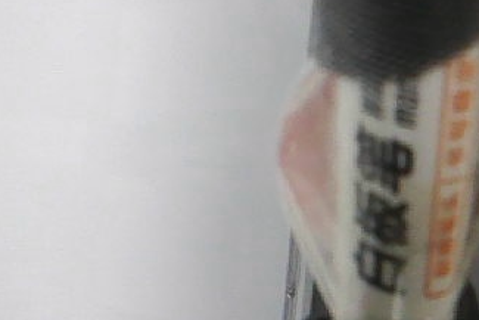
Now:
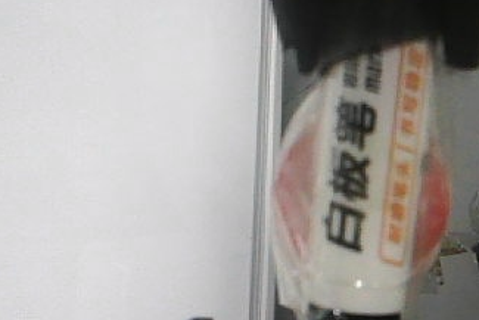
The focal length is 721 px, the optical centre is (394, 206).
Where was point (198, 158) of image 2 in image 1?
out of view
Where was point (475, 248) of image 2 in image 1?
out of view
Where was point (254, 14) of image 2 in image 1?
out of view
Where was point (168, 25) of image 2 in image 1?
out of view
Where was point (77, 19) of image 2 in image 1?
out of view
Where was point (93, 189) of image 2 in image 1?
out of view
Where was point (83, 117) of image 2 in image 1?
out of view
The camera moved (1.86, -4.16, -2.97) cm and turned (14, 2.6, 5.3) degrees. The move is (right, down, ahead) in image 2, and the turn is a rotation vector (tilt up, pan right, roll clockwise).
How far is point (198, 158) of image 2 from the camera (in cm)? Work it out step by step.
Same point in image 1: out of view, so can't triangulate
Estimated depth ~ 39.5 cm
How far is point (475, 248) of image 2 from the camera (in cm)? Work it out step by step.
Same point in image 1: out of view, so can't triangulate
Estimated depth ~ 108.9 cm
